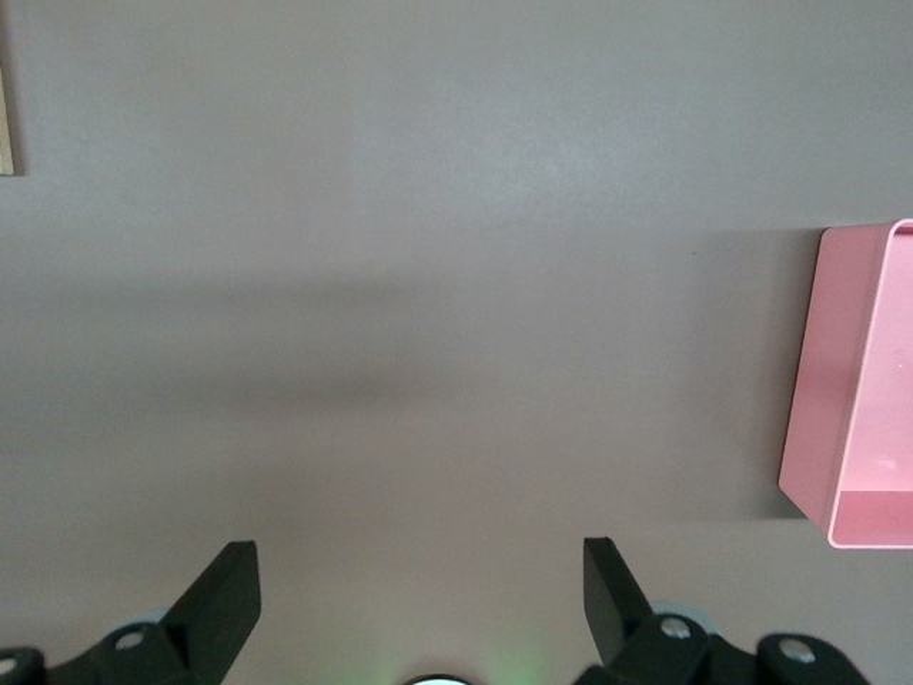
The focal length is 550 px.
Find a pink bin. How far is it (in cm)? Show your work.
Location: (848, 406)
Edge pixels: (845, 227), (845, 547)
Size in the image = 547 - 227 = 320 px
Physical size ≈ 31.6 cm
Depth = focal length · physical size / size in the image = 550 · 31.6 / 320 = 54.3 cm
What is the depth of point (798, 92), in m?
0.538
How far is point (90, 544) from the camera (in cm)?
63.9
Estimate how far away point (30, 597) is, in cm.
65.4
